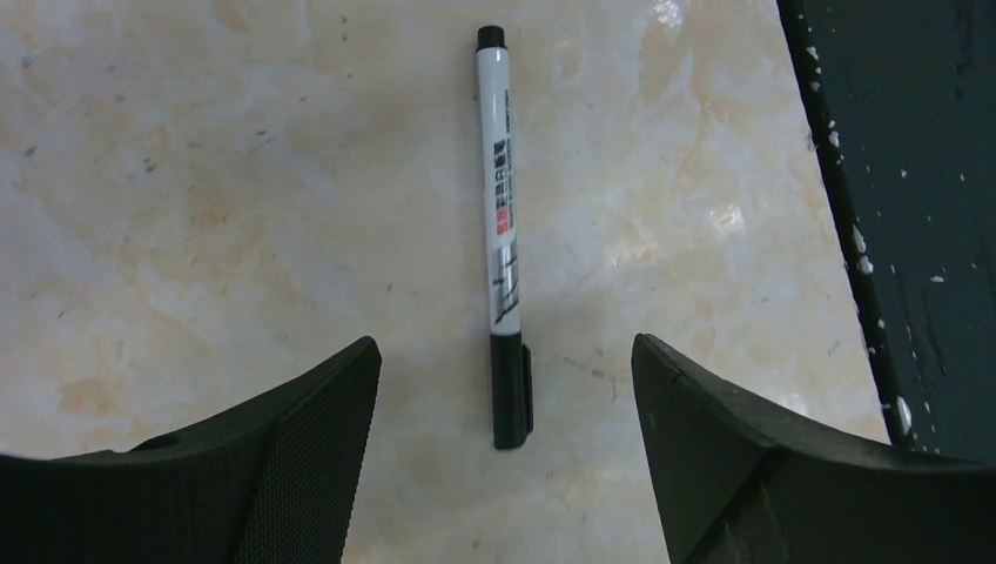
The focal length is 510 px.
| range to the marker from gripper tips | 3 cm |
